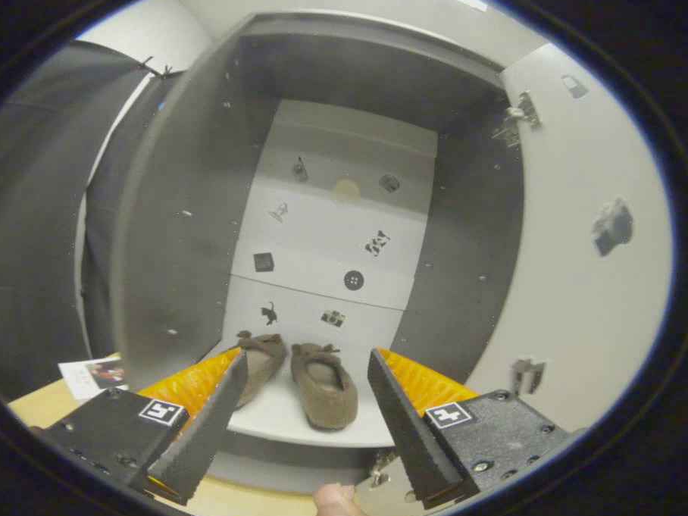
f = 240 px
Need depth of the point at 324,205 from the camera. I need it in inches. Leave out the unit.
17.7
Locate any square black-and-white marker tags with one point.
162,411
distance camera the point at 113,277
I need it in inches. Leave out the unit.
5.1
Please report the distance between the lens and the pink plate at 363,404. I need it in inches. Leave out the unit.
Not in frame
